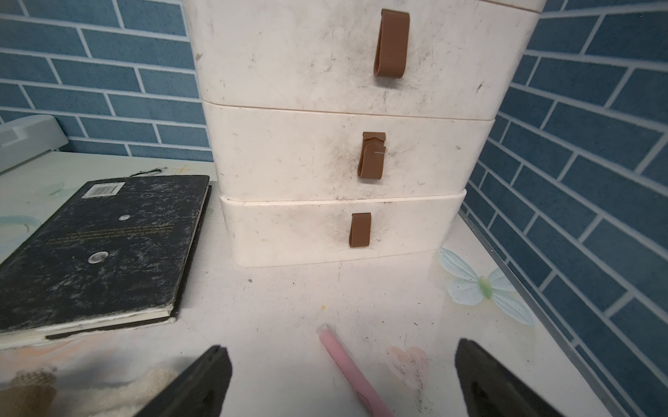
Estimate depth: the point at (123, 265). Use a full sentence.
The distance between the lens and the point at (123, 265) is 22.0 centimeters.
Going by depth from the camera, is the point at (519, 365) the nearer one relative to the point at (230, 52)? (Y/N)
N.
The point at (438, 58) from the pink stick @ (354, 374), distance? Use a full sentence.
The pink stick @ (354, 374) lies at a distance from the point at (438, 58) of about 23.9 centimeters.
